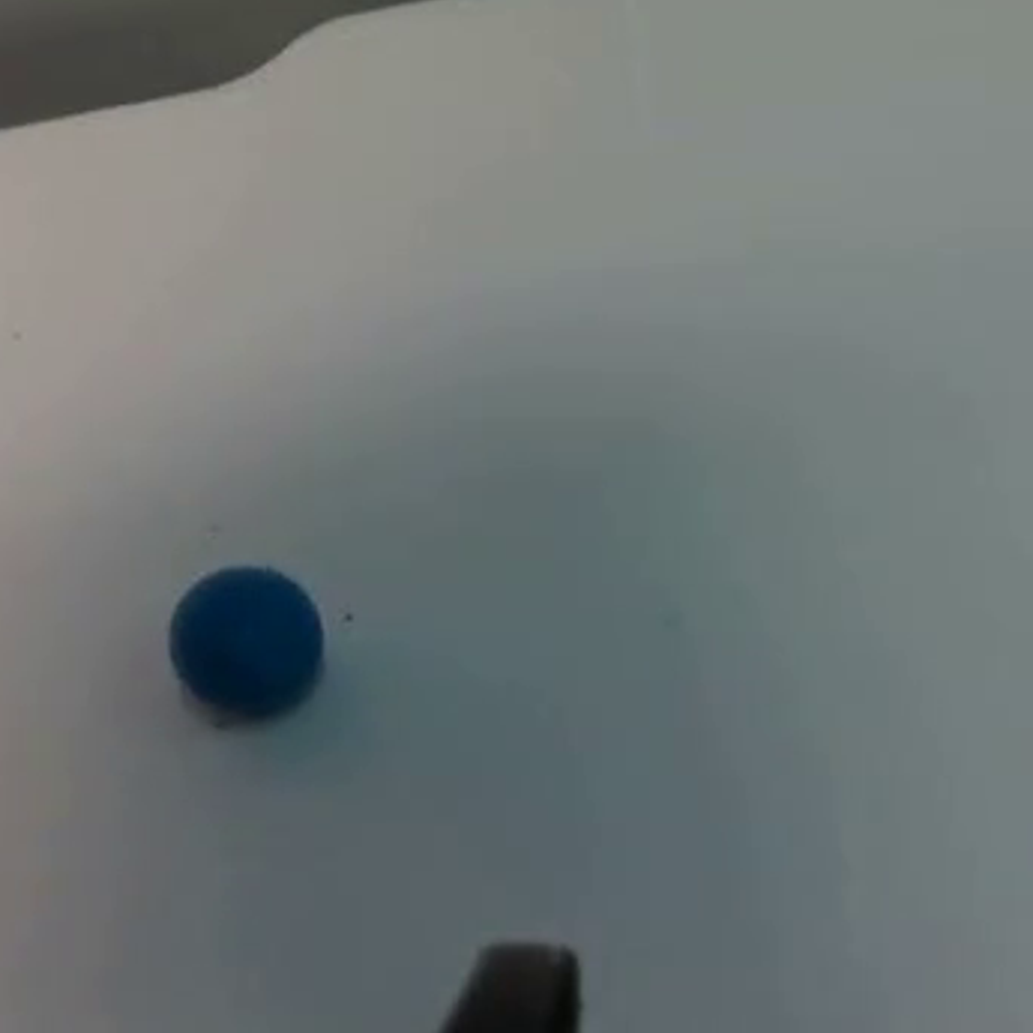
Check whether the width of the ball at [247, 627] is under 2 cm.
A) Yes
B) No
B
